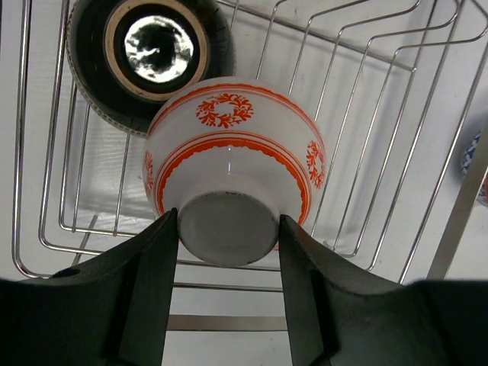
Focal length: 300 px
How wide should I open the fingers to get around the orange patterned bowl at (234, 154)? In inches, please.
about 3.1 in
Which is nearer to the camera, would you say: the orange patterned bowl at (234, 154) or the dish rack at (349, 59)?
the orange patterned bowl
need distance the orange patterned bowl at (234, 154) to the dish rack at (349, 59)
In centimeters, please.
about 21.8 cm
